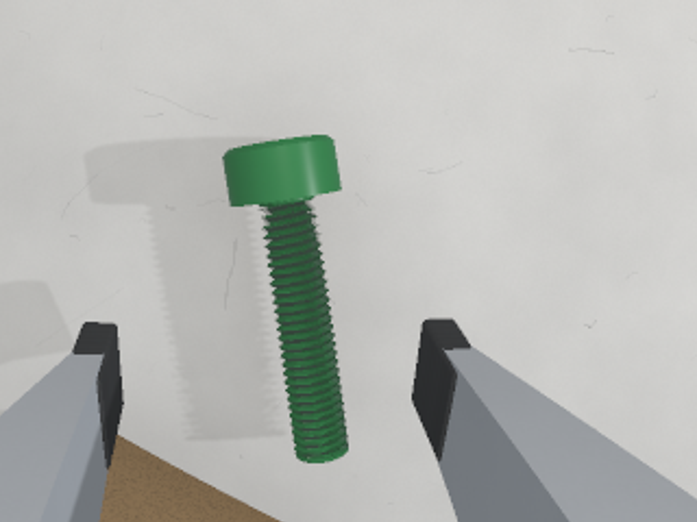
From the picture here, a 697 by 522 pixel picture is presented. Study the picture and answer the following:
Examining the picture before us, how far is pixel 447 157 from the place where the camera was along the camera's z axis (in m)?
0.196

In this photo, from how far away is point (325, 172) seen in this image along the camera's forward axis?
0.563ft

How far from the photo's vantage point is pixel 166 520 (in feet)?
0.578

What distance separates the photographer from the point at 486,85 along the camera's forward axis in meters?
0.194

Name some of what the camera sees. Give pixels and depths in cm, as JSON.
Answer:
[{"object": "bolt", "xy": [297, 279], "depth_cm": 17.8}]
